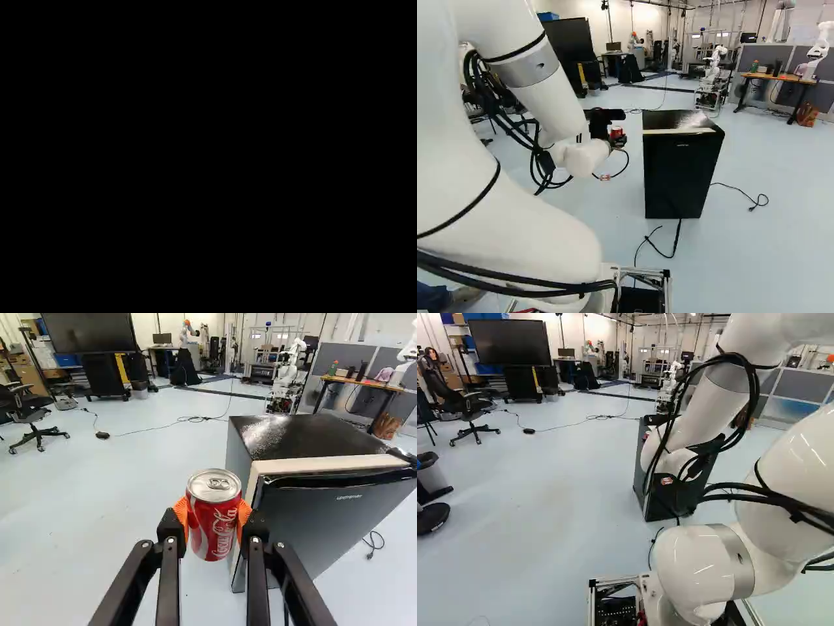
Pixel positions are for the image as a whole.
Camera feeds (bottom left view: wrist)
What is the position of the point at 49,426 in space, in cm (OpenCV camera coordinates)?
(-279.9, -84.6, 254.8)

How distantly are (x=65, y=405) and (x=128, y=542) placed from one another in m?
3.808

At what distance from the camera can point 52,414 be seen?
2949 millimetres

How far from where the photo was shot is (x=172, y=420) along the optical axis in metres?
2.749

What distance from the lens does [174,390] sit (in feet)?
15.393

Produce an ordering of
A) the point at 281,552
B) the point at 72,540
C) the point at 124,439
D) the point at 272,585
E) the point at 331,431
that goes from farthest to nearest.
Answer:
the point at 124,439, the point at 72,540, the point at 272,585, the point at 331,431, the point at 281,552

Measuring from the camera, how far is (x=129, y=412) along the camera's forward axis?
10.067ft

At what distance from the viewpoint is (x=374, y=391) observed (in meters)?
2.515

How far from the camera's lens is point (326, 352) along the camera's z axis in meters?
2.659

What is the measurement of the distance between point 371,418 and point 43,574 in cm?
446.8

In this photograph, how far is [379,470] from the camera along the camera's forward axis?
0.393 m

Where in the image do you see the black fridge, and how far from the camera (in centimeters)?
(326, 509), 42.6 centimeters

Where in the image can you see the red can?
(213, 524)

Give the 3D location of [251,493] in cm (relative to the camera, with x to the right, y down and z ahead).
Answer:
(9.8, 4.7, 41.7)

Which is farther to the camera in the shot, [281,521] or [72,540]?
[72,540]

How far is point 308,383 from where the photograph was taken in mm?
3030

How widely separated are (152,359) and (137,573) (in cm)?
815.3

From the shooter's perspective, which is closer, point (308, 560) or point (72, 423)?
point (308, 560)

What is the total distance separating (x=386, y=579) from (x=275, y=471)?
48.29 inches
